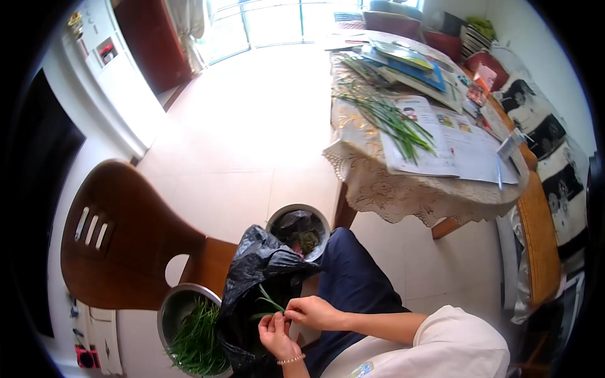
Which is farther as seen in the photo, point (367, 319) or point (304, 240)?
point (304, 240)

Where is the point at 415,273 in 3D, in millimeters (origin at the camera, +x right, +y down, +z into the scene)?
(596, 395, 889)

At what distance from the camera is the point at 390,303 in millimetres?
453

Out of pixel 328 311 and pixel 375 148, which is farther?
pixel 375 148

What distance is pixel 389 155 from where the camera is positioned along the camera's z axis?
1.177 feet

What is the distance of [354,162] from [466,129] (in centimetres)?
38.7

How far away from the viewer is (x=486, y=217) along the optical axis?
35.4 cm

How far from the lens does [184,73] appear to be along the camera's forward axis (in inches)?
73.85

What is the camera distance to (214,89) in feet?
5.99

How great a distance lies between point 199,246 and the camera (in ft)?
2.07

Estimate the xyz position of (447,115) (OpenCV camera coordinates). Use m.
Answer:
(0.418, -0.252, 0.419)

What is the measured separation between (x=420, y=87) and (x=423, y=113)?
117 millimetres

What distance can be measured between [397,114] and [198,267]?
0.79 m

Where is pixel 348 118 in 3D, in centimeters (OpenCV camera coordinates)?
(9.8, -19.2, 41.5)

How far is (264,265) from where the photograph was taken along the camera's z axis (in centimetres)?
42.8

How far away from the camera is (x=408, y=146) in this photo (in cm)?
36.4

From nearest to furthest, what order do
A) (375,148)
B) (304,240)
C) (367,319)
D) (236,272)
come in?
(367,319), (375,148), (236,272), (304,240)

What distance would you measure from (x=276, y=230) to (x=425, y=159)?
2.204 ft

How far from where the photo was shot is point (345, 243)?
565 millimetres

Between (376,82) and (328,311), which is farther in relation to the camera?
(376,82)

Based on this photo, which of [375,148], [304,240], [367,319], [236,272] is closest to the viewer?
[367,319]

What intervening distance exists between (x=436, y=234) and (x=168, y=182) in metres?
2.10

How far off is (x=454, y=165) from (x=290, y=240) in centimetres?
84.5
